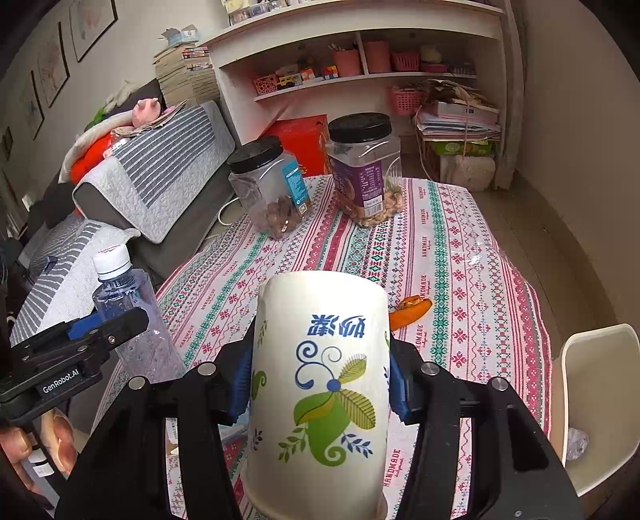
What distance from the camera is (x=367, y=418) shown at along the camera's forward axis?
2.66 inches

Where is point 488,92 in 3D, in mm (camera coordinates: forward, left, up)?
(624, -660, 663)

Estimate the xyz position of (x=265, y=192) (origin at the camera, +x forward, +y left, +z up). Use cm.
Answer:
(37.3, 8.8, 10.9)

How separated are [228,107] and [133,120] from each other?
0.376 m

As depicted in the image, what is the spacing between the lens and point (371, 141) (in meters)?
0.306

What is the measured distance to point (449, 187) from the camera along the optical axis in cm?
45.1

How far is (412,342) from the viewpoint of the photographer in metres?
0.255

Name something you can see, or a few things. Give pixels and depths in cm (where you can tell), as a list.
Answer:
- white bin (592, 404)
- white paper cup (320, 384): 7.1 cm

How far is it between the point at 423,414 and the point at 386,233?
0.337m

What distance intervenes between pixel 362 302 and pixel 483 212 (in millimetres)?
890

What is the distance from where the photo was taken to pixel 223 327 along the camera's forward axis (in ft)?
1.067

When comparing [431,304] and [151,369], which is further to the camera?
[431,304]

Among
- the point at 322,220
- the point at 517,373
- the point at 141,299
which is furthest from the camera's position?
the point at 322,220

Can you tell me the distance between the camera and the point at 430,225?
363 millimetres

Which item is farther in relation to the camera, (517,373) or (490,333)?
(490,333)

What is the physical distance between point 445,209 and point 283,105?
3.210ft

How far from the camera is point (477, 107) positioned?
609 millimetres

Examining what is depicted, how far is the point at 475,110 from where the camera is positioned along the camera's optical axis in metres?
0.621
